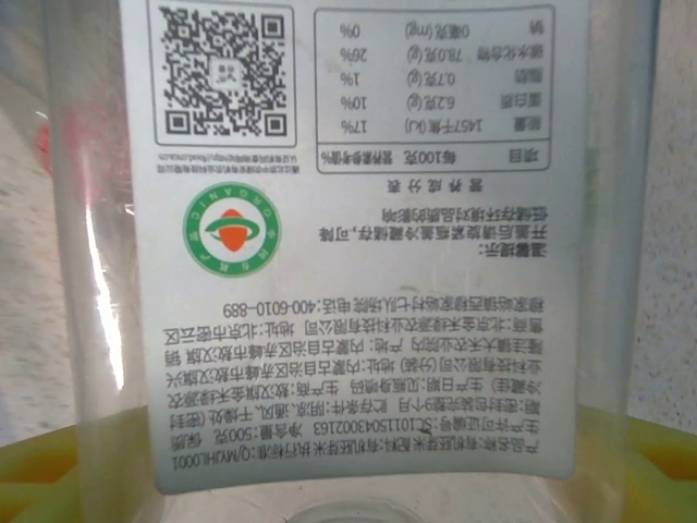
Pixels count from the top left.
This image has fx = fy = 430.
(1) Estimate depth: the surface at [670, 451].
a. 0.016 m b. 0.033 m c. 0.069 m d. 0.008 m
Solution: c
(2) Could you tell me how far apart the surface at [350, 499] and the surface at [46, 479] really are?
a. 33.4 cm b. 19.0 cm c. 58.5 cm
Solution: b
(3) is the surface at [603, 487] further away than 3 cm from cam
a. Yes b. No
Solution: a
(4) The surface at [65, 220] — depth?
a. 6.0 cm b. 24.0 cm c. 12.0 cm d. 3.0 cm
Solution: b
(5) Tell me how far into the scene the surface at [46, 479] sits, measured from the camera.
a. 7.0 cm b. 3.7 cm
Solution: a
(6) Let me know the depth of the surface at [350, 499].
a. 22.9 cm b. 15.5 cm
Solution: a
